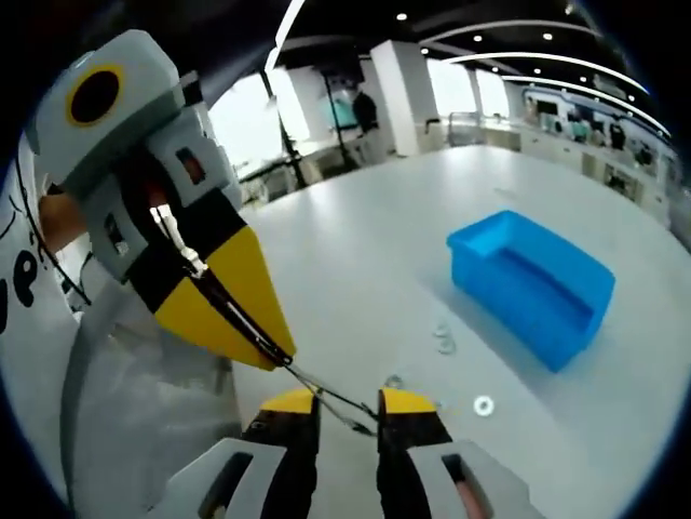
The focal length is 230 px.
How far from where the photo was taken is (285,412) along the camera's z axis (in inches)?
3.00

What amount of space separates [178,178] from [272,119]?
0.811 m

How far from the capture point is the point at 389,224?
1.223 ft

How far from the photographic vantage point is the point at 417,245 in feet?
1.004

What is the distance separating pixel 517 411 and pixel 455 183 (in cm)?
50.2

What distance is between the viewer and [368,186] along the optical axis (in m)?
0.562

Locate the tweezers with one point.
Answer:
[323, 388]

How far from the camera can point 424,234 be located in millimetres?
327

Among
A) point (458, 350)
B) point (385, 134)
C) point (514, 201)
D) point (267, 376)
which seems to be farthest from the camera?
point (385, 134)

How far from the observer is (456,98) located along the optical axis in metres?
3.012

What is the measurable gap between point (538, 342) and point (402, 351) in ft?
0.407

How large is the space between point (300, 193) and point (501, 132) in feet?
9.253

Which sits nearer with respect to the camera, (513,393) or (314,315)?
(513,393)

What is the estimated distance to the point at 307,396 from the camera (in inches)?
3.58

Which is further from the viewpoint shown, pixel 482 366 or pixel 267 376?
pixel 267 376

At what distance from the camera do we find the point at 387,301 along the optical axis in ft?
0.790

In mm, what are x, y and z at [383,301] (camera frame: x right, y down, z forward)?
(38, 26, 242)

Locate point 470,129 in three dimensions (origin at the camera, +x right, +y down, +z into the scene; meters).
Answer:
(1.287, -1.559, 1.792)
